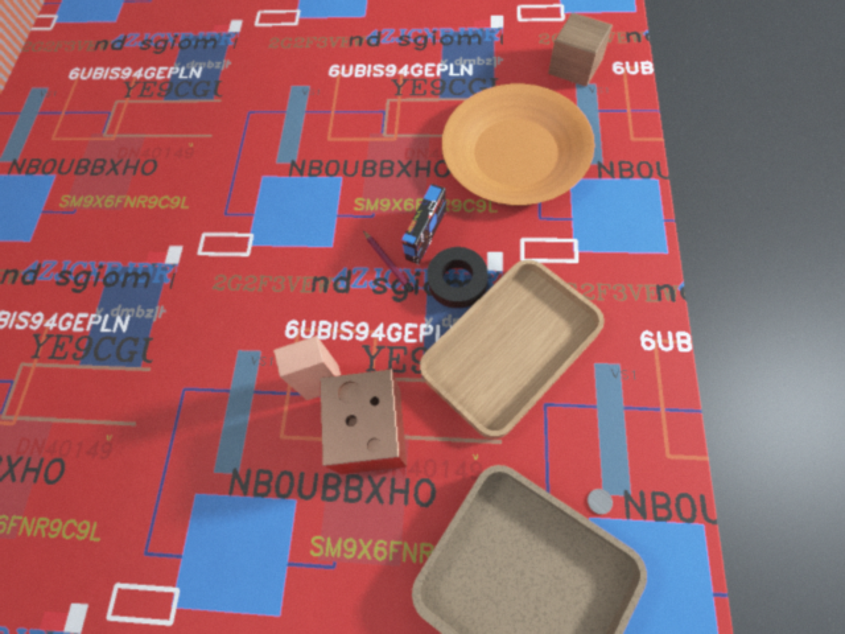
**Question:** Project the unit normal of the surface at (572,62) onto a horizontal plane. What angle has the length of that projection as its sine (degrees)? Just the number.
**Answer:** 90

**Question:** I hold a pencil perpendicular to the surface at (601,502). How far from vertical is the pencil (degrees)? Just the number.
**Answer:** 0

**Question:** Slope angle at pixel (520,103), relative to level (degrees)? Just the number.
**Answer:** 28

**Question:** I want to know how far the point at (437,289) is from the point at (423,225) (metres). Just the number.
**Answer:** 0.07

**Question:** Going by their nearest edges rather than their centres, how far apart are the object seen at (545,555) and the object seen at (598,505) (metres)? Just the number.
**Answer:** 0.01

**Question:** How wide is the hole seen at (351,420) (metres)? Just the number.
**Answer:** 0.01

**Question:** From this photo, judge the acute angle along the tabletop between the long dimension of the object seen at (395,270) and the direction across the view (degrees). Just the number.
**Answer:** 54

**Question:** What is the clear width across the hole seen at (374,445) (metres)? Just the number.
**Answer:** 0.01

